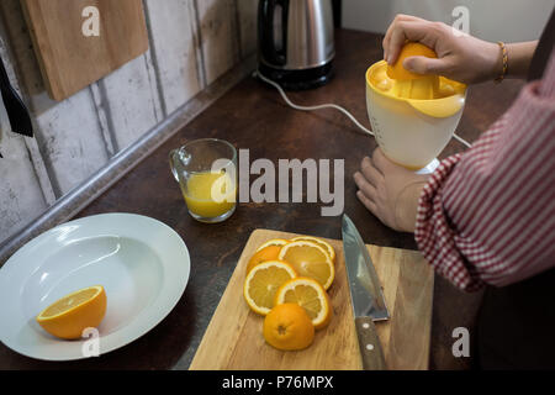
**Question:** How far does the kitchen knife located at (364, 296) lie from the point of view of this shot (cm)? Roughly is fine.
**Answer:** 93 cm

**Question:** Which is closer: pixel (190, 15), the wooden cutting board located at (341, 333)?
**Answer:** the wooden cutting board located at (341, 333)

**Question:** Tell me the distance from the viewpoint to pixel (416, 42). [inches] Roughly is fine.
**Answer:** 41 in

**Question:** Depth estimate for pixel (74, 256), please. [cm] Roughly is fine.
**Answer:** 101 cm

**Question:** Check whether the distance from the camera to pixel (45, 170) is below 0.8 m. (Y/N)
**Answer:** N

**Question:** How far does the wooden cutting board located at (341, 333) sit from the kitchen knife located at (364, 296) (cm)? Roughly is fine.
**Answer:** 6 cm

